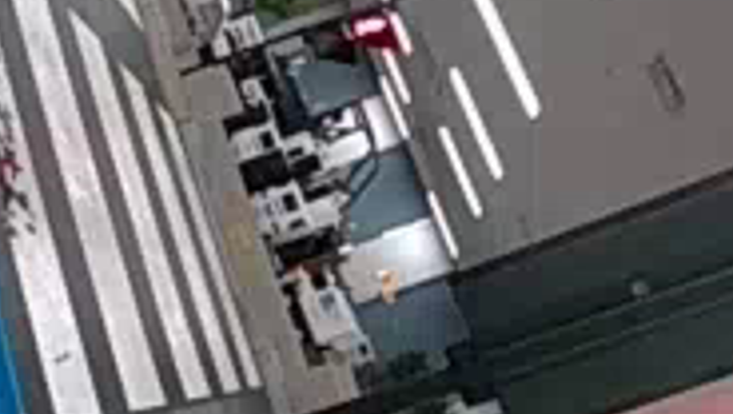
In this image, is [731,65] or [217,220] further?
[217,220]

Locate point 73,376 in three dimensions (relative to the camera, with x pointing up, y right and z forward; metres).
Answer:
(-0.558, -0.953, 2.734)

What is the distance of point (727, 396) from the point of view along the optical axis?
234.7 centimetres

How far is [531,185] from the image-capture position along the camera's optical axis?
7.564 meters

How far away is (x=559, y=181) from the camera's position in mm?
6804

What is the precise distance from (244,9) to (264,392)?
364.8 centimetres

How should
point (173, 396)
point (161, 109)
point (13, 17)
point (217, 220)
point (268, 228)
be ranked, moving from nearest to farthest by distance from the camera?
1. point (13, 17)
2. point (173, 396)
3. point (161, 109)
4. point (217, 220)
5. point (268, 228)

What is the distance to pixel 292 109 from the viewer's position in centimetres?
905.4

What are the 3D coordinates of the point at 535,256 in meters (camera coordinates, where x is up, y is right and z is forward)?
(-0.093, 0.313, 1.773)

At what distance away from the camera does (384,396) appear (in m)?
1.627

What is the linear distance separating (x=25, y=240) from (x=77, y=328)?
0.414 metres

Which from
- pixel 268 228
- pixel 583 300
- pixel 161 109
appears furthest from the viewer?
pixel 268 228

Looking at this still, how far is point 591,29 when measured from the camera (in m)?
5.083

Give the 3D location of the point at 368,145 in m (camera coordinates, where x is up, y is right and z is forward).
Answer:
(0.687, -0.016, 9.714)

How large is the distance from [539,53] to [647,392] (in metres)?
4.555

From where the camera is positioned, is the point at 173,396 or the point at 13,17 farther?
the point at 173,396

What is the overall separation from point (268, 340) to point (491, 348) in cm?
559.3

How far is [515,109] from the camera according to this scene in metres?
7.001

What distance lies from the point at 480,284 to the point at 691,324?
0.364m

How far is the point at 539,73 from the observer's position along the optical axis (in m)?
6.222

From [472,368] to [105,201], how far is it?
7.739 ft

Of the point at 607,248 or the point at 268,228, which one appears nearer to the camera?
the point at 607,248

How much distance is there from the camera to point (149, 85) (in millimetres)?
6201
